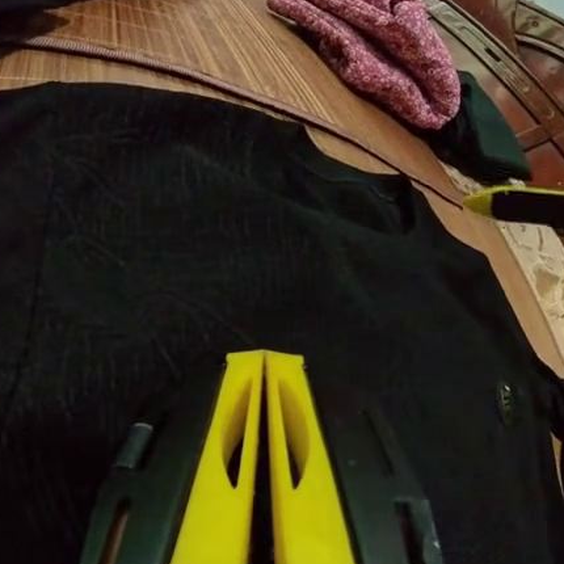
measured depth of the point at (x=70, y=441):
10 cm
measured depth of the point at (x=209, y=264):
19 cm
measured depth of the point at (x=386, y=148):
55 cm
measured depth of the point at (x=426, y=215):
41 cm
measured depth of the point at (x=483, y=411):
28 cm
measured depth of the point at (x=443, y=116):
73 cm
